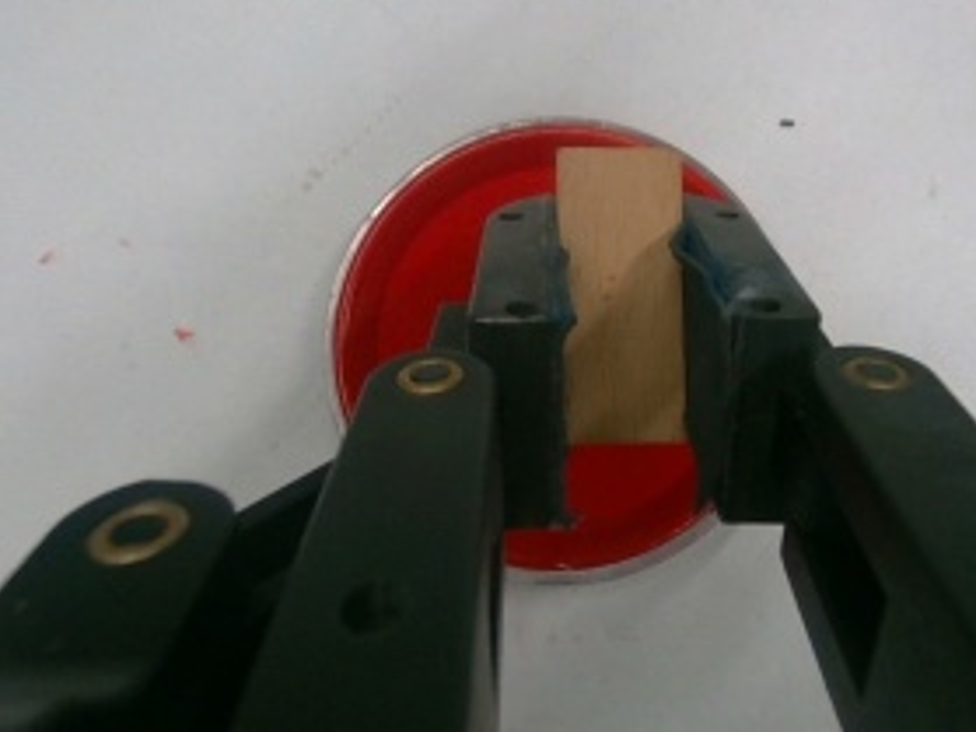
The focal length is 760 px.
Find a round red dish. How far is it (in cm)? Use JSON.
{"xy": [411, 260], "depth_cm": 13.4}
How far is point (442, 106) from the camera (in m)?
0.151
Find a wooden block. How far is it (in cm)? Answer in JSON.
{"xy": [617, 180], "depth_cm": 9.2}
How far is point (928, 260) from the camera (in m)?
0.144
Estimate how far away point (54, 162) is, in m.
0.151
